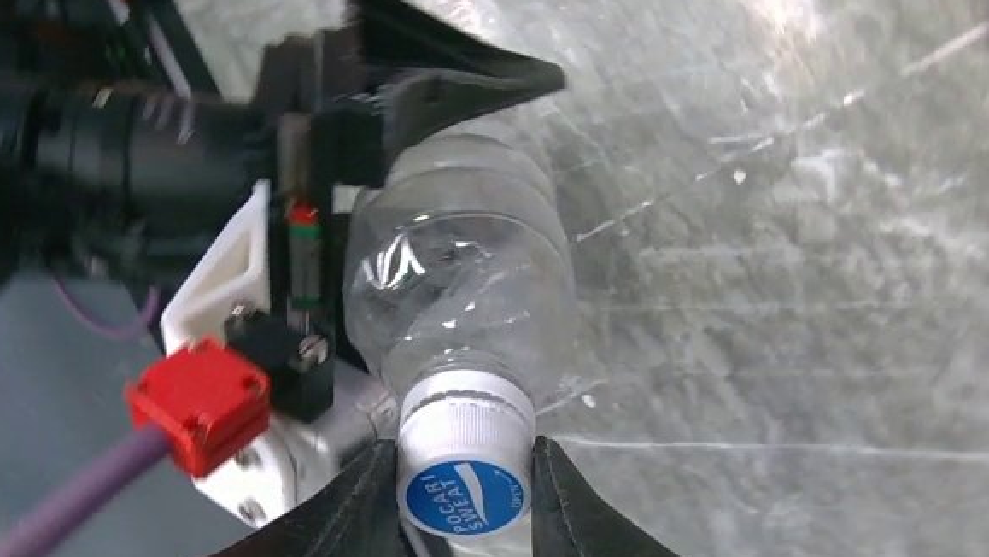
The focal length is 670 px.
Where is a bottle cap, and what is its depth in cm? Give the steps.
Position in the image: (468, 419)
Opposite edges: (467, 371), (467, 537)
Apparent span = 537 − 371 = 166 px
Actual span ≈ 3.4 cm
Distance = focal length × actual span / apparent span = 670 × 3.4 / 166 = 13.7 cm
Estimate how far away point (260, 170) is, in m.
0.17
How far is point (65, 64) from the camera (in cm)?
40.1
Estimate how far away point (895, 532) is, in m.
0.34
